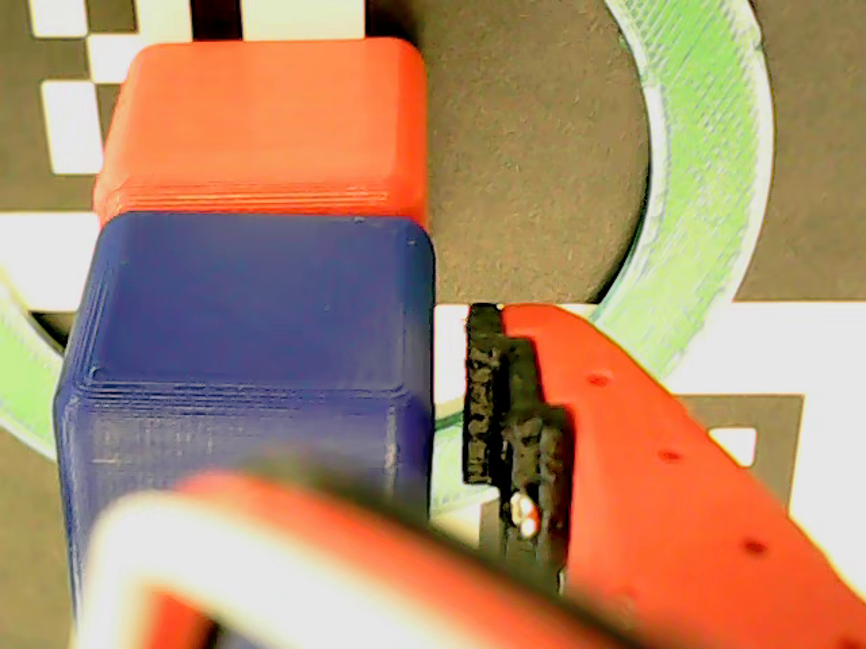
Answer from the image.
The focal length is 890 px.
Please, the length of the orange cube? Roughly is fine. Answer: about 1in
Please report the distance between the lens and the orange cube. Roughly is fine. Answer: about 3in
